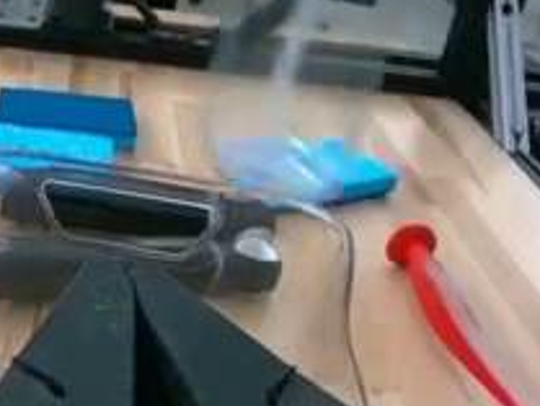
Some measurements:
How much distance separates the camera from the spot at pixel (63, 37)? Tell me briefly.

The depth is 738 mm.

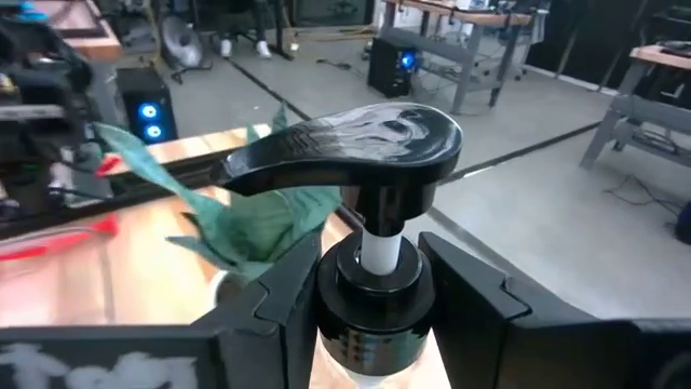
How much distance separates the camera from the spot at pixel (112, 318)? Tell me briefly.

The depth is 368 mm.

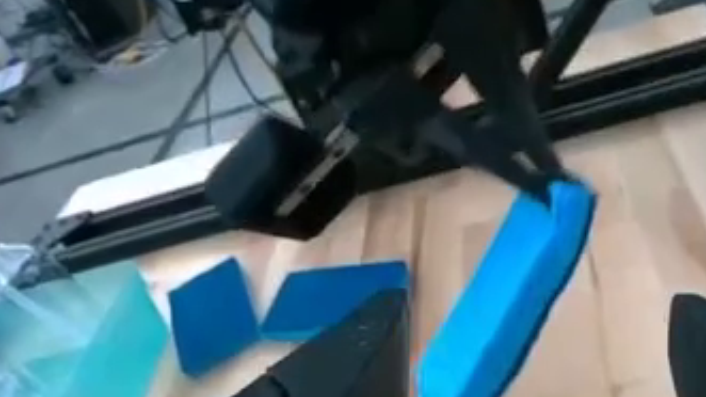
How much distance separates the camera from the spot at pixel (634, 169)? Tell me briefly.

The depth is 536 mm.

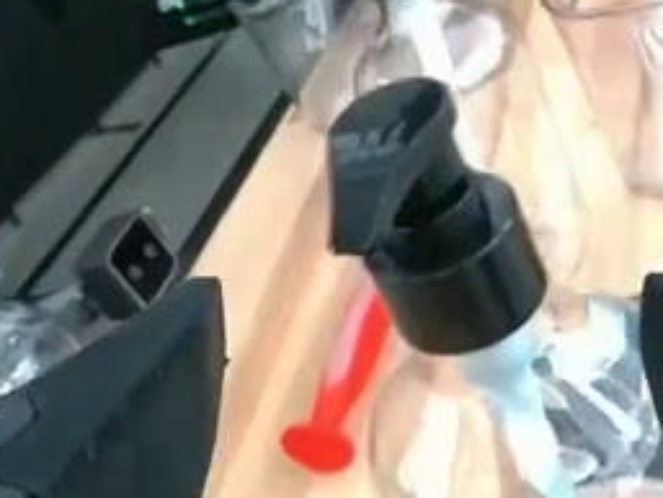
How much distance separates the camera from the spot at pixel (34, 91)? Tell me briefly.

The depth is 3069 mm.

